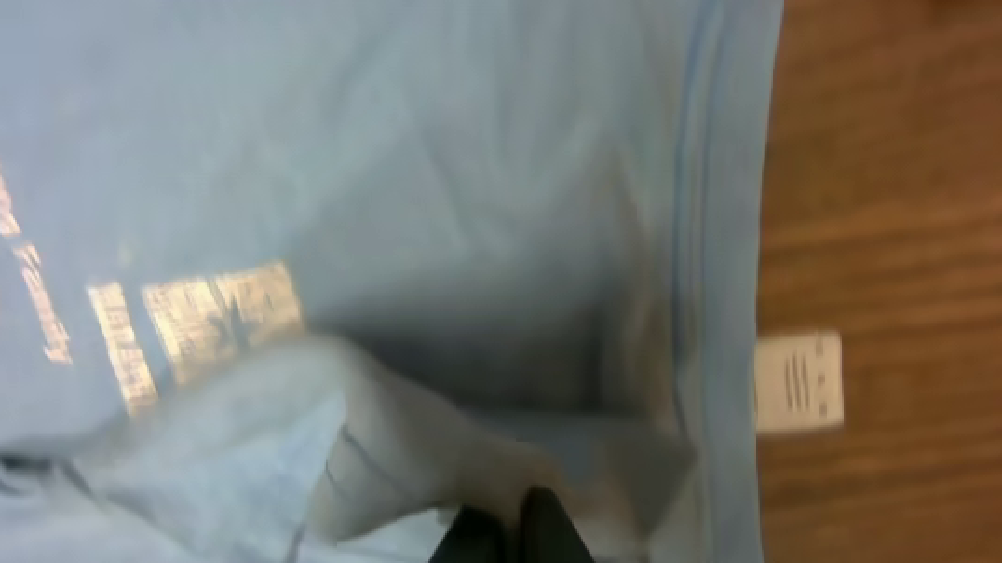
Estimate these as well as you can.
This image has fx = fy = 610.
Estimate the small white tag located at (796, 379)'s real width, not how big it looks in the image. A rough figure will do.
Just about 2cm.
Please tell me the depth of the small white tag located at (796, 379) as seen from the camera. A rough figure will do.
The small white tag located at (796, 379) sits about 17cm away.
